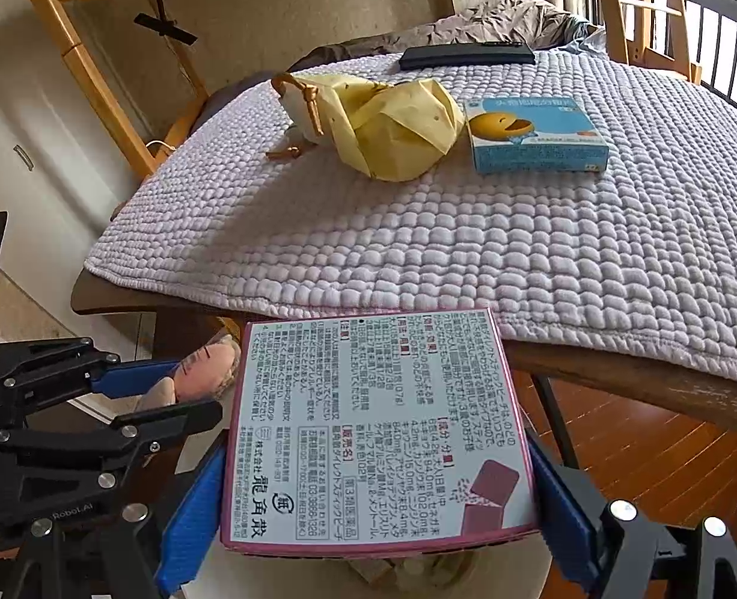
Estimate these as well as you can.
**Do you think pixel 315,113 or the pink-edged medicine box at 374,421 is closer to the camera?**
Closer: the pink-edged medicine box at 374,421

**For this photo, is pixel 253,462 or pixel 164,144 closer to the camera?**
Pixel 253,462 is closer to the camera.

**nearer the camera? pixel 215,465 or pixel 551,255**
Pixel 215,465, by the look of it.

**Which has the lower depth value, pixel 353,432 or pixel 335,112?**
Pixel 353,432.

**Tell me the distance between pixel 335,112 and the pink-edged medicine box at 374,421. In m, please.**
roughly 0.170m

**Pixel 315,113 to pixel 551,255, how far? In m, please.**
The distance is about 0.141m.

